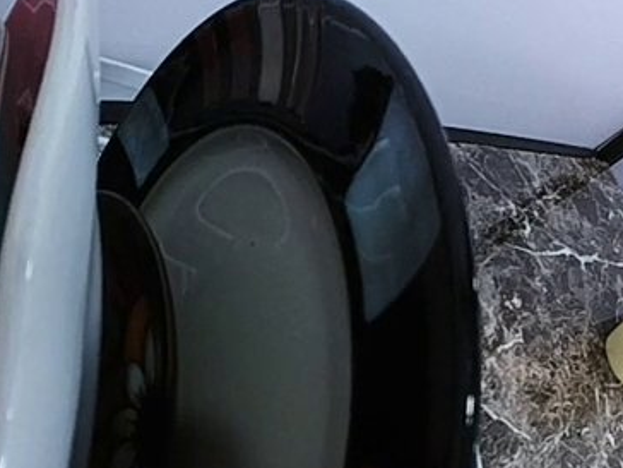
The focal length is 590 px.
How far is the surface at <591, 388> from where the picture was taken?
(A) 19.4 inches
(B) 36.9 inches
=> A
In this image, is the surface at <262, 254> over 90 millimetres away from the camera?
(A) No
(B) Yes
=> B
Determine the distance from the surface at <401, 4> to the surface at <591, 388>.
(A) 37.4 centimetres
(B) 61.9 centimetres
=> A
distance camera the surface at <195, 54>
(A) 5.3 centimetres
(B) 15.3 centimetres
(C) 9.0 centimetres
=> B
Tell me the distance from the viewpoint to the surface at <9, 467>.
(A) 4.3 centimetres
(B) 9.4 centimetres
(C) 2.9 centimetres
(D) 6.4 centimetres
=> A
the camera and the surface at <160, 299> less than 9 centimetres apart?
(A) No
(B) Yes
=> A
